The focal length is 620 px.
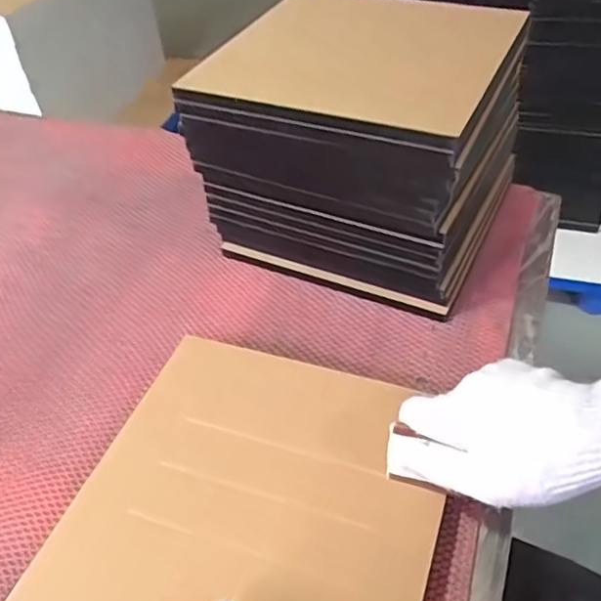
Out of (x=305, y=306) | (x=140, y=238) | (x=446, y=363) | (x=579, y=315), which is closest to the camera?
(x=446, y=363)

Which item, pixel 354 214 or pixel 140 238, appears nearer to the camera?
pixel 354 214

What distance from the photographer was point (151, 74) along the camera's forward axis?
196.8cm

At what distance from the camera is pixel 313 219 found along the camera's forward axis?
0.56 meters

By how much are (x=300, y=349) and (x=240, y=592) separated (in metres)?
0.23

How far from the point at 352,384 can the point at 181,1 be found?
194.8 centimetres

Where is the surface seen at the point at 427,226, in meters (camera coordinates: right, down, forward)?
(0.104, -0.061, 0.507)

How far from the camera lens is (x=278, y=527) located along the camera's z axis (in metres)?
0.42

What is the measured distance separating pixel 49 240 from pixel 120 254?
8.7 centimetres

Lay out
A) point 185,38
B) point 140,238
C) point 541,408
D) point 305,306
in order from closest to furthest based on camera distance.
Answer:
1. point 541,408
2. point 305,306
3. point 140,238
4. point 185,38

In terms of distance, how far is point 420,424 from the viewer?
1.318ft

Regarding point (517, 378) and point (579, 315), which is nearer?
point (517, 378)

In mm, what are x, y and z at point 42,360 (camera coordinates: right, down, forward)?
(-233, 54, 567)

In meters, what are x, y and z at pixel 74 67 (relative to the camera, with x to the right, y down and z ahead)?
(-0.613, -0.633, 1.701)

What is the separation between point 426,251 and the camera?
0.53 meters

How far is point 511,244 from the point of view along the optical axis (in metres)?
0.62

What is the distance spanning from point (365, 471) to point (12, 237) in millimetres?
485

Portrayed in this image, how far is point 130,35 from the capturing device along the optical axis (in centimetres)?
186.9

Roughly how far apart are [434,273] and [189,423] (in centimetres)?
23.9

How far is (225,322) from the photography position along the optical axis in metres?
0.59

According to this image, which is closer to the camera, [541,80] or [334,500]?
[334,500]

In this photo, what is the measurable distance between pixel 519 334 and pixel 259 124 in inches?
11.57

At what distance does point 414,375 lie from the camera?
53.2 cm
